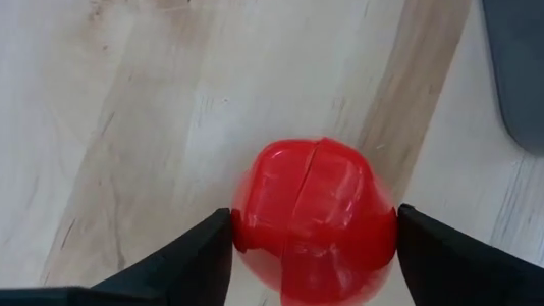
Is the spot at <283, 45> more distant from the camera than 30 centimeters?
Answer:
no
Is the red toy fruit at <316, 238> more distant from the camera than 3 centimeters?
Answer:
yes
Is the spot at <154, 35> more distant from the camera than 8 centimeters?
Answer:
yes
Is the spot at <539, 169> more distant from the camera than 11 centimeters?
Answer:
yes
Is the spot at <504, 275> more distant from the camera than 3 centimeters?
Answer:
yes
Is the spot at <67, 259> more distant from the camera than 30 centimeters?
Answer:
no
